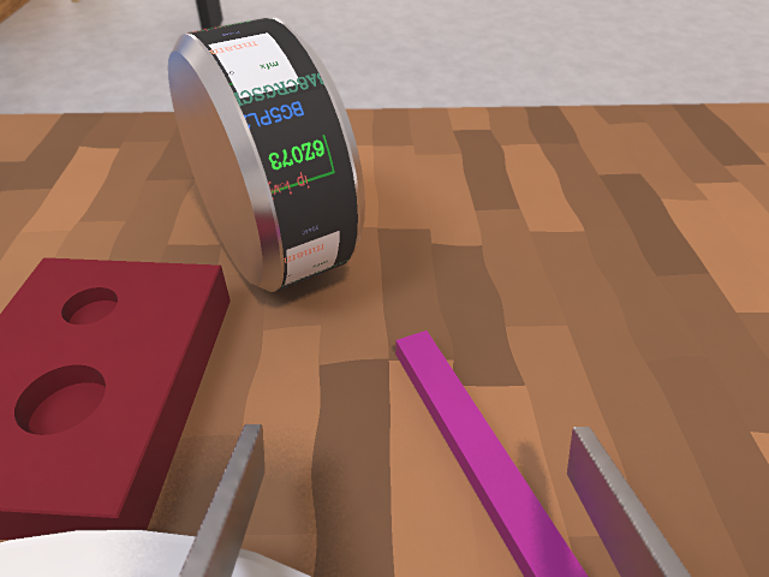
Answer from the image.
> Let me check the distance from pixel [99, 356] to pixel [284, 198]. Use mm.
70 mm
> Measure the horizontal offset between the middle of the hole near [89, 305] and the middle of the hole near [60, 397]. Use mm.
35 mm
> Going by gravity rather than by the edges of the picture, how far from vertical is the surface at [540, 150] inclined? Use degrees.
90°
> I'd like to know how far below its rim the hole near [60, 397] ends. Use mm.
8 mm
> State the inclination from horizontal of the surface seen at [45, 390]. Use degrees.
89°
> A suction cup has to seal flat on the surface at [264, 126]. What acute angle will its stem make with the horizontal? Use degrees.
43°
